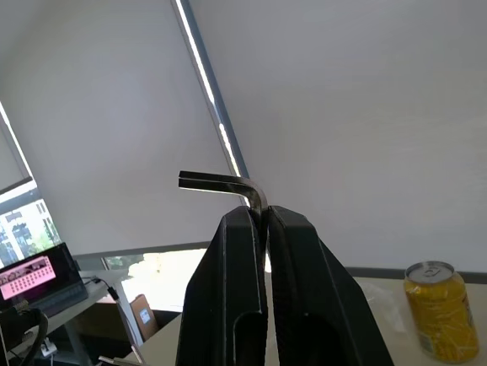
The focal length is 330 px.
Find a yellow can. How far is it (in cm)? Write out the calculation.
Position in the image: (435, 290)
Endpoints: (428, 261), (453, 362)
Size in pixels = √((453 - 428)² + (362 - 261)²) = 104 px
True size ≈ 11.0 cm
Distance from the camera = focal length × true size / size in pixels = 330 × 11.0 / 104 = 34.9 cm
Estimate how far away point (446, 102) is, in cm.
50.3
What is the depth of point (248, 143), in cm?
78.2
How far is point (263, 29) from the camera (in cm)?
64.8
